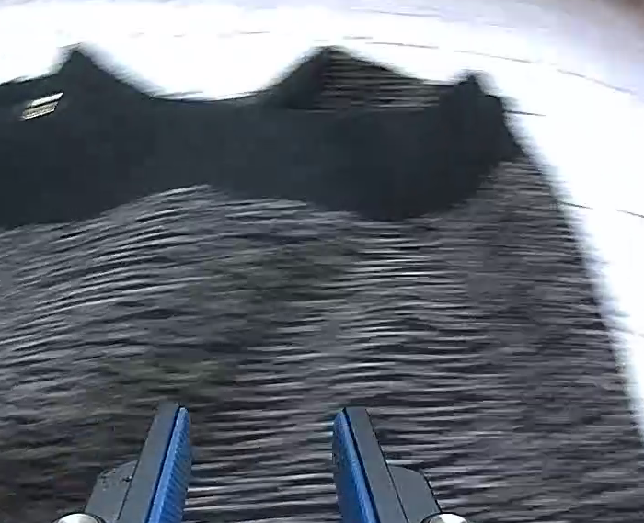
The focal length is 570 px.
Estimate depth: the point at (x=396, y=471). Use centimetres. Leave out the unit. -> 9.4
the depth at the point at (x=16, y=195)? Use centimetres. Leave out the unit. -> 21.0
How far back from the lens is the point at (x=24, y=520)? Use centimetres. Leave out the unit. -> 13.8
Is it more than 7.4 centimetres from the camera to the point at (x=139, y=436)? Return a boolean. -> true
